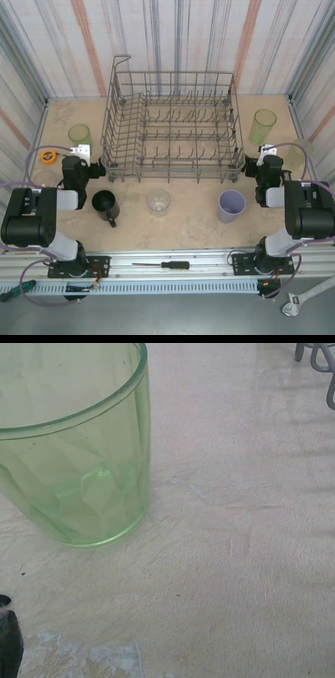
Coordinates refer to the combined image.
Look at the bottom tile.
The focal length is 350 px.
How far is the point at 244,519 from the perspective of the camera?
0.634ft

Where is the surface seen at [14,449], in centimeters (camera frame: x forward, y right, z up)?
(11.8, -5.1, 2.0)

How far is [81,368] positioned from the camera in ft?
0.582

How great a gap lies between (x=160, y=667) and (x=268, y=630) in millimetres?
51

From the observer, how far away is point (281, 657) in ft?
0.487

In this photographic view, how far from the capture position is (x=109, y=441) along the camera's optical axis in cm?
13.0

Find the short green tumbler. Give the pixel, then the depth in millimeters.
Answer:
(47, 429), 112 millimeters

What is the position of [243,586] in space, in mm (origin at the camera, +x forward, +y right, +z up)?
(170, 37, -37)

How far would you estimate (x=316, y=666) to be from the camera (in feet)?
0.475

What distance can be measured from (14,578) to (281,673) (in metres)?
0.136

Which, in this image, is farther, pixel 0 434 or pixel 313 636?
pixel 313 636

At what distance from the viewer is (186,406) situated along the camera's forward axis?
0.260 meters

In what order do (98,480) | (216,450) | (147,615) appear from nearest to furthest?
(98,480) < (147,615) < (216,450)

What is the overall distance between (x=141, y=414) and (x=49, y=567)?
0.317ft

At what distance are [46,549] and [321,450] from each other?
17.8 centimetres

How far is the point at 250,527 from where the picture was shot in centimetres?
19.0

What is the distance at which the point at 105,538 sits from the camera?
0.190 metres

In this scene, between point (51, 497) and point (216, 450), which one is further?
point (216, 450)
